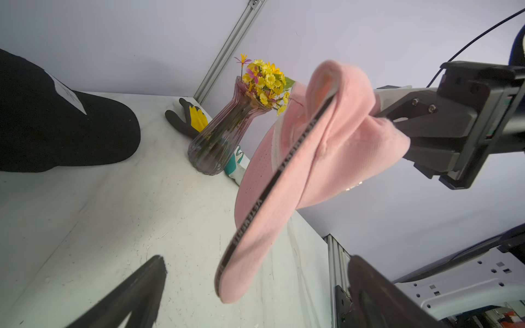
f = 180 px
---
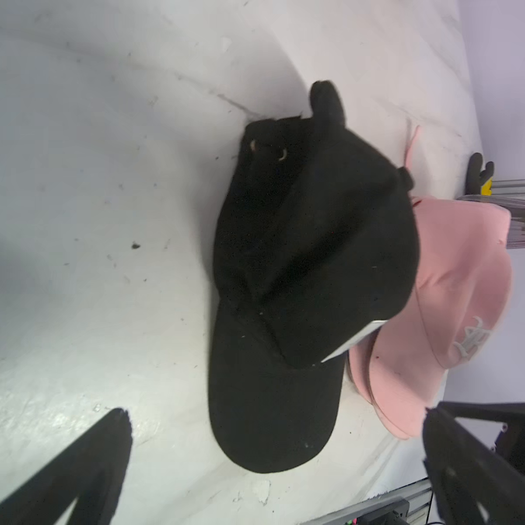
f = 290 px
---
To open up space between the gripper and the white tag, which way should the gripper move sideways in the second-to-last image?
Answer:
Right
